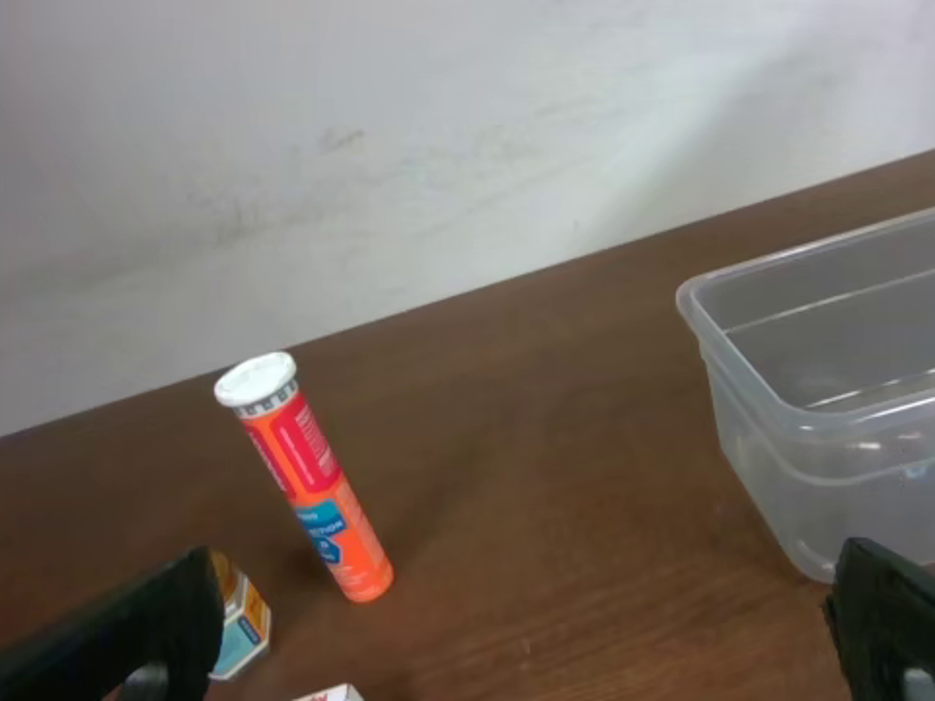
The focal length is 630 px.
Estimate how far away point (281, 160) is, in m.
0.553
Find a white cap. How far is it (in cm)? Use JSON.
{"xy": [263, 372], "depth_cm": 26.3}
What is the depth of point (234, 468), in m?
0.464
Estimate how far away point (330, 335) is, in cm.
62.7
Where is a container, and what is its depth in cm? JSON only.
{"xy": [926, 347], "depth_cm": 34.8}
